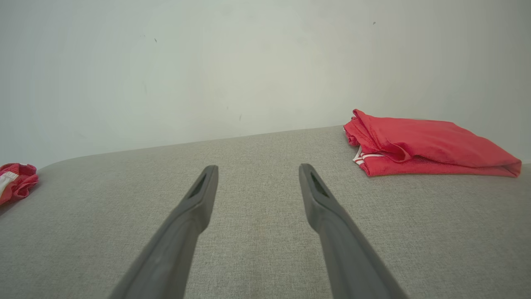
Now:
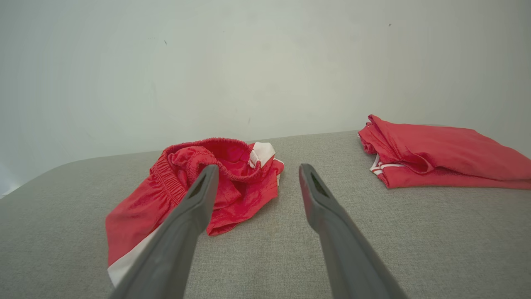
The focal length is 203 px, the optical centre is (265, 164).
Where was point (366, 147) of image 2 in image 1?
[350, 139]
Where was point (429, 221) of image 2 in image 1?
[405, 205]
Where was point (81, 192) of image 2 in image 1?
[73, 187]
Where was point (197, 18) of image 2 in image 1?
[187, 16]
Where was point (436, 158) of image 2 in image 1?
[413, 147]
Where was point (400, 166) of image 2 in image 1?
[381, 156]
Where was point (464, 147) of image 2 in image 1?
[440, 137]
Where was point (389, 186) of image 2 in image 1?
[369, 174]
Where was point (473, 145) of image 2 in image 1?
[449, 135]
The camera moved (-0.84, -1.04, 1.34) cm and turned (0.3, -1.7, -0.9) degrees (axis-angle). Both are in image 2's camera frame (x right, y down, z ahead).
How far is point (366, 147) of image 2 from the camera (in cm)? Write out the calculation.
Same point in image 1: (350, 139)
Lens distortion: small
With the camera's turn undone = (350, 139) rotated by (-0.3, 1.7, 0.9) degrees = (357, 141)
Disparity in x = 357 − 366 = -9 px, too small to triangulate
Estimated depth ≈ 34.4 cm
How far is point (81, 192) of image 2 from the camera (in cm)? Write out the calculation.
Same point in image 1: (73, 187)
Lens distortion: too large to triangulate
Estimated depth ≈ 36.4 cm
